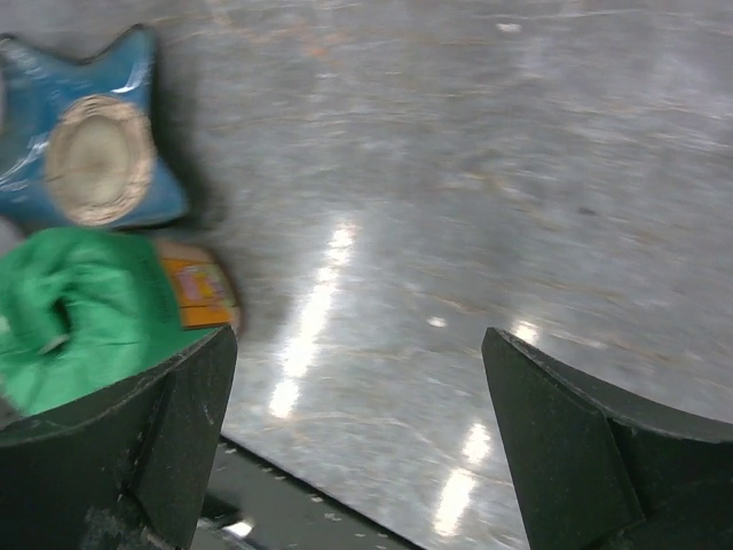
how much do we shift the wrist sideways to center the fingers on the green roll
left by 144 mm
